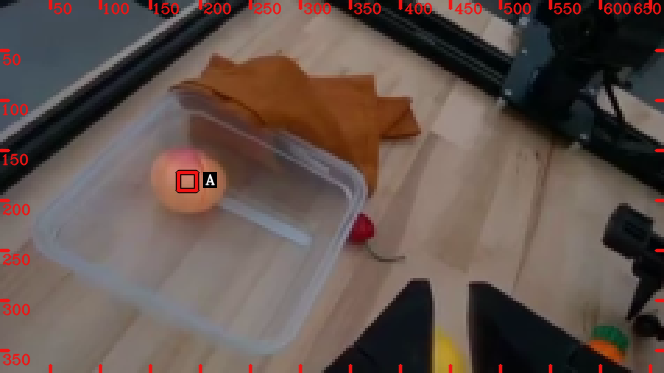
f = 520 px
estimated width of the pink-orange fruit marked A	54 mm
